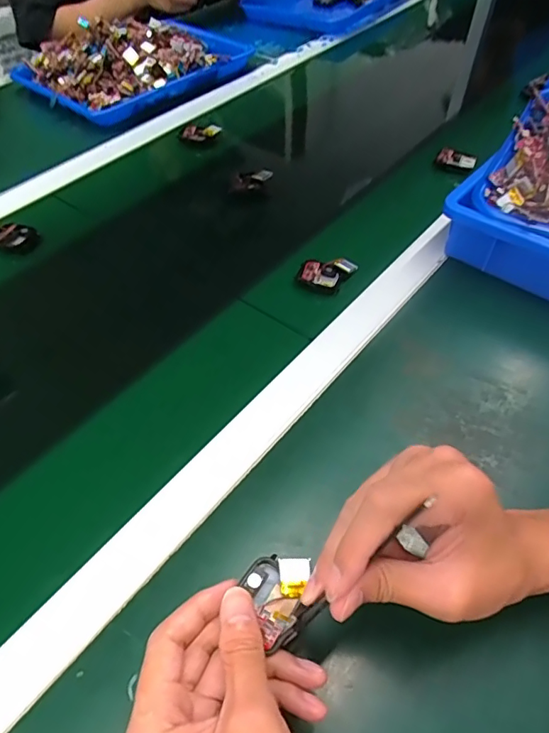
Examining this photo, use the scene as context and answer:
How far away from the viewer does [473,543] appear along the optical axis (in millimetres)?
239

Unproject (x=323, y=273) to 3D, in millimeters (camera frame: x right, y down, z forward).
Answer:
(51, -96, 530)

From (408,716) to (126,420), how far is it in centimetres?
28.6

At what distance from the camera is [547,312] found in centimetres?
49.8

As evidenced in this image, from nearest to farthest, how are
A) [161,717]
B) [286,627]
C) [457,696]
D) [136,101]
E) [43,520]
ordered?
[161,717] → [286,627] → [457,696] → [43,520] → [136,101]

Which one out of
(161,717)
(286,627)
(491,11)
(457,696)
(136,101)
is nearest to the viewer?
(161,717)

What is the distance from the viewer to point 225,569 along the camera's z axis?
0.326 m

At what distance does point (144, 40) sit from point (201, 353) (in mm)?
610

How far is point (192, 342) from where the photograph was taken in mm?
462

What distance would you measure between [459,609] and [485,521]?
44 mm

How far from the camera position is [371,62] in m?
1.314

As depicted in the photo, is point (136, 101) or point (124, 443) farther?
point (136, 101)

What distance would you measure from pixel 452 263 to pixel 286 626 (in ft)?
1.364

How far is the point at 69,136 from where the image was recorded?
0.757 metres

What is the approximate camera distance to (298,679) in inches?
9.89

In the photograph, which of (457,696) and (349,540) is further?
(457,696)

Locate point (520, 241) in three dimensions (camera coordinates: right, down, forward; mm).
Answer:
(229, -115, 473)

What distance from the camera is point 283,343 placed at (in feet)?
1.563

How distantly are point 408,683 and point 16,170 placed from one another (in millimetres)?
787

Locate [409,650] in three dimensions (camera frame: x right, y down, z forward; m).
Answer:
(0.085, 0.179, 0.304)

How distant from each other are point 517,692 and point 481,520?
0.453ft

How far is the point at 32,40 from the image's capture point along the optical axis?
1.039 metres

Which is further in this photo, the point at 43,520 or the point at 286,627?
the point at 43,520
